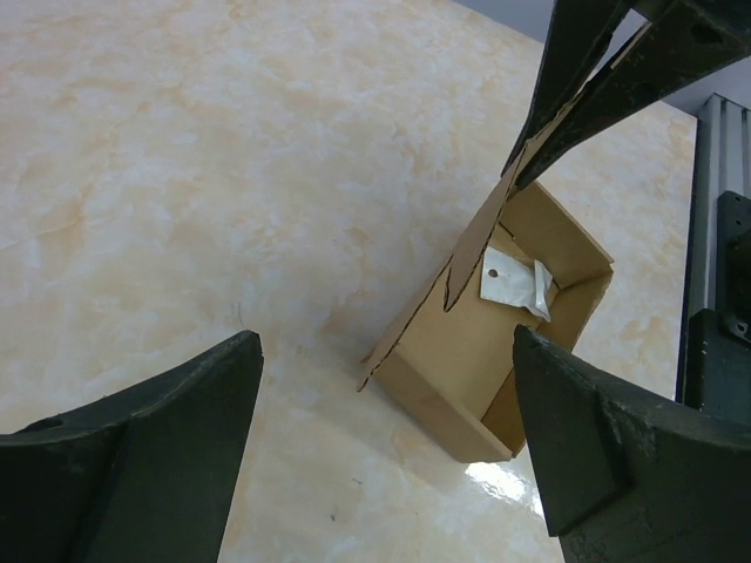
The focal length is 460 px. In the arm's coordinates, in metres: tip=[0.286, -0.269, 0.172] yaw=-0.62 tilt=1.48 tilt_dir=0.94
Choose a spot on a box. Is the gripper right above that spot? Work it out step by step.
Box: at (441, 360)
Spot straight below the gripper: (339, 458)
Offset right in the image ~ 0.065 m
Offset up in the image ~ 0.066 m
Image right, in the arm's axes = (cos(yaw), sin(yaw)) = (cos(-0.62), sin(-0.62)) = (0.814, -0.581)
Image up, in the arm's axes = (-sin(yaw), cos(yaw)) = (0.581, 0.814)
Move = offset right * image right + offset up * image up = 0.065 * (0.814, -0.581) + 0.066 * (0.581, 0.814) = (0.091, 0.016) m
Goal = tip + move = (0.286, -0.269) + (0.091, 0.016) = (0.377, -0.253) m
Length of the move = sqrt(0.091**2 + 0.016**2) = 0.092 m
Lined up (within 0.02 m)? 0.092 >= 0.02, so no
